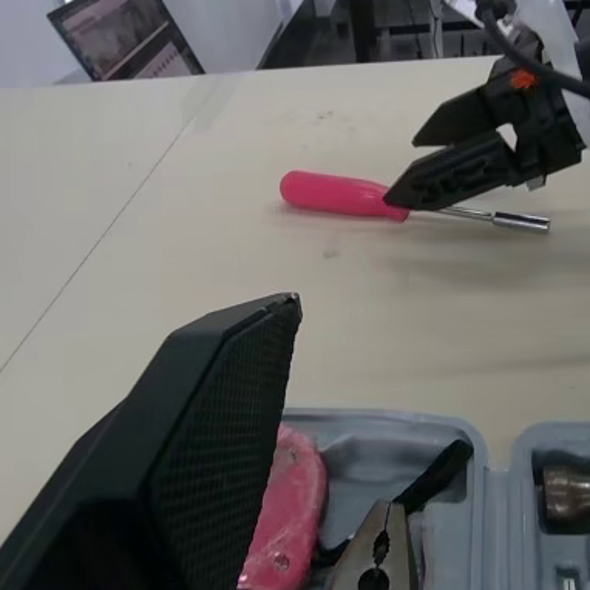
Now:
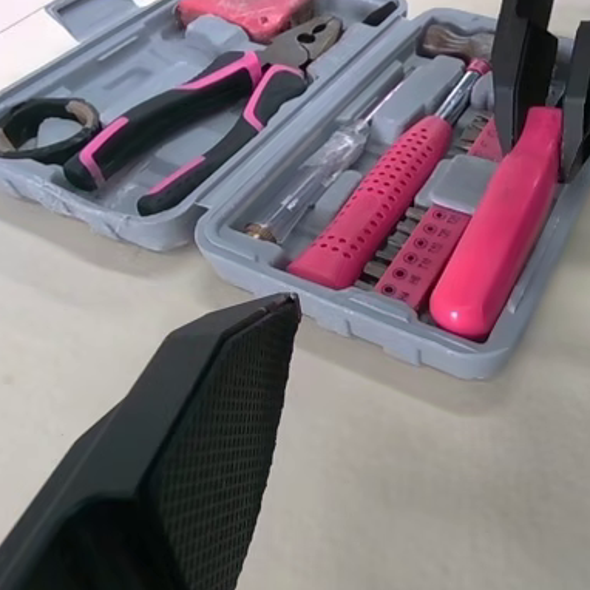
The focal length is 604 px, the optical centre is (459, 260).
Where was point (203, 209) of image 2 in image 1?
out of view
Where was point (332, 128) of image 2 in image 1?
out of view
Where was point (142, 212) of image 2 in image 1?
out of view
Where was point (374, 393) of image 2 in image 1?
out of view
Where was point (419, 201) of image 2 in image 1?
out of view
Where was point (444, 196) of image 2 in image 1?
out of view
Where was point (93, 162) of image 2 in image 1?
out of view
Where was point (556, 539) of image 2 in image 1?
out of view
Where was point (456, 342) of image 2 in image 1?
out of view
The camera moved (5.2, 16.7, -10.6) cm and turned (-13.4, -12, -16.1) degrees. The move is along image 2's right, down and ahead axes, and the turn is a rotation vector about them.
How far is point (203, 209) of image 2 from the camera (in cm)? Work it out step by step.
Same point in image 1: out of view, so can't triangulate
Depth ≈ 21.4 cm
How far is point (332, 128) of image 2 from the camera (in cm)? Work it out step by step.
Same point in image 1: out of view, so can't triangulate
Depth ≈ 24.2 cm
